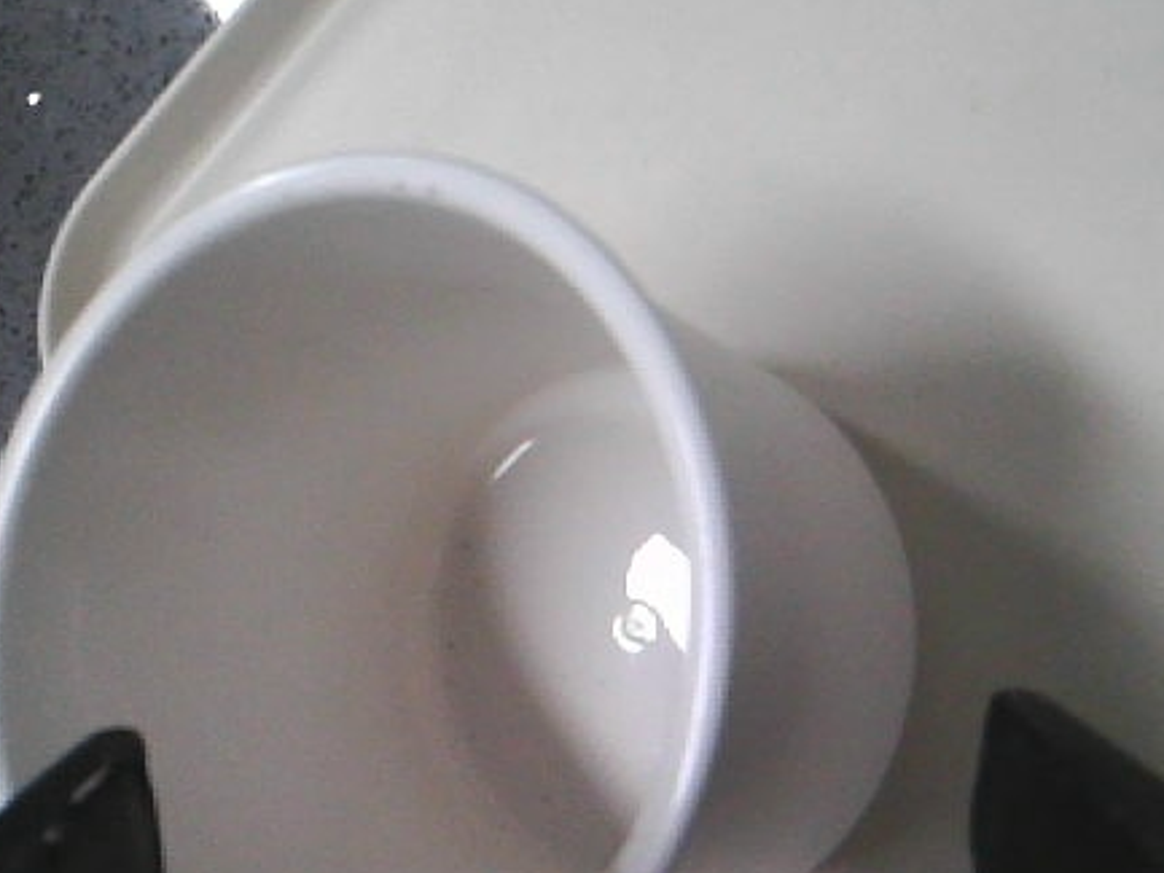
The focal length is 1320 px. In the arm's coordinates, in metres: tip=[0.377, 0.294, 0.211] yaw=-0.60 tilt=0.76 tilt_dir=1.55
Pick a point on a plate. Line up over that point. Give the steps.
Plate: pixel (1044, 157)
Spot straight below the gripper: (785, 804)
Offset right in the image ≈ 0.036 m
Offset up in the image ≈ 0.090 m
Image right, in the arm's axes = (cos(yaw), sin(yaw)) = (cos(-0.60), sin(-0.60)) = (0.825, -0.565)
Image up, in the arm's axes = (-sin(yaw), cos(yaw)) = (0.565, 0.825)
Move = offset right × image right + offset up × image up = 0.036 × (0.825, -0.565) + 0.090 × (0.565, 0.825) = (0.081, 0.054) m
New position = tip + move = (0.377, 0.294) + (0.081, 0.054) = (0.458, 0.348) m
Distance to move = √(0.081² + 0.054²) = 0.097 m
Lined up already (within 0.02 m)? 0.097 ≥ 0.02, so no
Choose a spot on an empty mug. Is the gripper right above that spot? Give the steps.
Empty mug: pixel (375, 726)
Spot straight below the gripper: (785, 804)
Offset right in the image ≈ -0.067 m
Offset up in the image ≈ 0.013 m
Image right, in the arm's axes = (cos(yaw), sin(yaw)) = (cos(-0.60), sin(-0.60)) = (0.825, -0.565)
Image up, in the arm's axes = (-sin(yaw), cos(yaw)) = (0.565, 0.825)
Move = offset right × image right + offset up × image up = -0.067 × (0.825, -0.565) + 0.013 × (0.565, 0.825) = (-0.048, 0.049) m
New position = tip + move = (0.377, 0.294) + (-0.048, 0.049) = (0.329, 0.343) m
Distance to move = √((-0.048)² + 0.049²) = 0.069 m
Lined up (within 0.02 m)? 0.069 ≥ 0.02, so no
